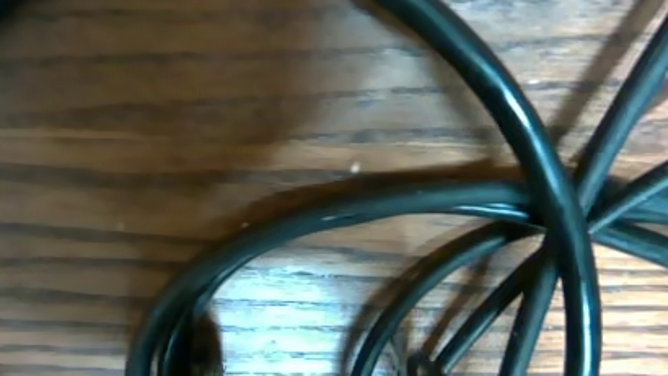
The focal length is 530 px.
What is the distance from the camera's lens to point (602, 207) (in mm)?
88

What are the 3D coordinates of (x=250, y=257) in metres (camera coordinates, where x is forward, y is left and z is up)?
(0.084, 0.013, -0.011)

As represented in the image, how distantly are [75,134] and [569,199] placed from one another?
7.3 centimetres

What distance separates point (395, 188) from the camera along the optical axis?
83 millimetres

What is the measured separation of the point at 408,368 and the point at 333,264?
0.021 m

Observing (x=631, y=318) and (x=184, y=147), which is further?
(x=631, y=318)

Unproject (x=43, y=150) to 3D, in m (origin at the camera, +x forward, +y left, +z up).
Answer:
(0.074, 0.042, 0.005)

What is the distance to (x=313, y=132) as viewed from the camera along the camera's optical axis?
0.256 feet

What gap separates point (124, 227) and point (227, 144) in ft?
0.070

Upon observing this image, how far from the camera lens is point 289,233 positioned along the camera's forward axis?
82mm

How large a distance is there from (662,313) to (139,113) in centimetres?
10.1

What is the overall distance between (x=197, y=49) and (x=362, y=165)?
0.029 m

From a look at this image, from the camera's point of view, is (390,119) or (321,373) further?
(321,373)

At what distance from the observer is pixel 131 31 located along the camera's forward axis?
6.9 centimetres

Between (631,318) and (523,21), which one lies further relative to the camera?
(631,318)

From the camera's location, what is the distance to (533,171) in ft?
0.262

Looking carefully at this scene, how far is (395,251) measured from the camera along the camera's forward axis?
8.9 centimetres

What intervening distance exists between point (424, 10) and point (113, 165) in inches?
1.92

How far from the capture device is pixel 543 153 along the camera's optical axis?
0.078m

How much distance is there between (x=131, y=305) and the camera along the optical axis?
0.087 m

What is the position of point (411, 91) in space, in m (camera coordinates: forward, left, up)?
(0.077, -0.011, 0.014)
